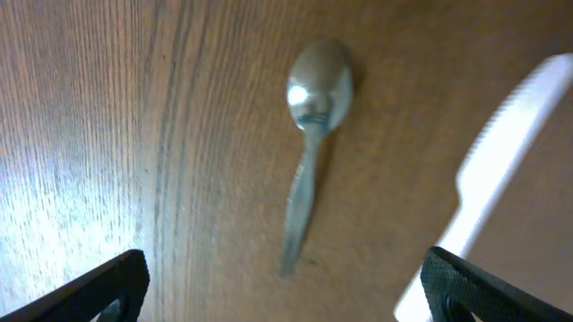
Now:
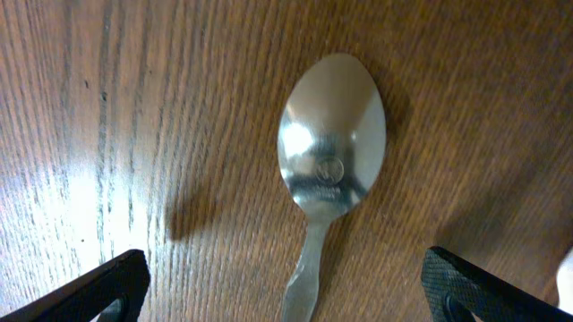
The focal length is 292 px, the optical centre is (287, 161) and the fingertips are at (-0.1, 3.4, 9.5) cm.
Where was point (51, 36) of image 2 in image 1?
[144, 26]
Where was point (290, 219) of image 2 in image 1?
[293, 149]
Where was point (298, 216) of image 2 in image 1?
[298, 144]
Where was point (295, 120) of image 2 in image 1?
[297, 83]
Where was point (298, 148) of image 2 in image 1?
[298, 100]
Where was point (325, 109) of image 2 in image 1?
[315, 76]
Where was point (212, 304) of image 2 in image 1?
[236, 221]
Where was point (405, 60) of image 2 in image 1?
[362, 43]
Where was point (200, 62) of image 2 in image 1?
[238, 43]
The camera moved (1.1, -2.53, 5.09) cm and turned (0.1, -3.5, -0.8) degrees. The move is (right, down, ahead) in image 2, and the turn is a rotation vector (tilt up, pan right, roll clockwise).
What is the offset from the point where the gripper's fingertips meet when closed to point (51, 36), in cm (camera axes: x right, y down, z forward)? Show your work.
Same point in image 1: (144, 26)
Lens distortion: small
Corrected for the turn = (144, 26) rotated by (-0.1, 3.5, 0.8) degrees = (167, 28)
Parallax in x = 167 - 51 = 116 px
Pixels from centre = 167 - 287 = -120 px
Depth = (focal length * move right - pixels from centre * move ahead) / parallax = (292 * 1.1 - (-120) * 5.09) / 116 = (321.2 - (-610.8)) / 116 = 932 / 116 = 8.0 cm
Right of the camera = (x - centre x) * depth / focal length = (51 - 287) * 8.0 / 292 = -6.5 cm
Down from the camera = (y - centre y) * depth / focal length = (36 - 161) * 8.0 / 292 = -3.4 cm
From the fingertips = (right, down, depth) - fingertips = (-6.5, -3.4, 8.0) - (-0.1, 3.4, 9.5) = (-6.4, -6.8, -1.5) cm
Would the fingertips close on that exact spot? no
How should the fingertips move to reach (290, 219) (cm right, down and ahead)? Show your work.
Same point in image 1: (293, 149)
Lens distortion: small
Corrected for the turn = (293, 149) rotated by (-0.1, 3.5, 0.8) degrees = (311, 150)
Parallax in y = 150 - 219 = -69 px
Pixels from centre = 150 - 161 = -11 px
Depth = (focal length * move down - pixels from centre * move ahead) / parallax = (292 * (-2.53) - (-11) * 5.09) / (-69) = (-738.76 - (-55.99)) / (-69) = -682.77 / (-69) = 9.9 cm
Right of the camera = (x - centre x) * depth / focal length = (290 - 287) * 9.9 / 292 = 0.1 cm
Down from the camera = (y - centre y) * depth / focal length = (219 - 161) * 9.9 / 292 = 2.0 cm
From the fingertips = (right, down, depth) - fingertips = (0.1, 2.0, 9.9) - (-0.1, 3.4, 9.5) = (0.2, -1.4, 0.4) cm
Would the fingertips close on that exact spot? maybe
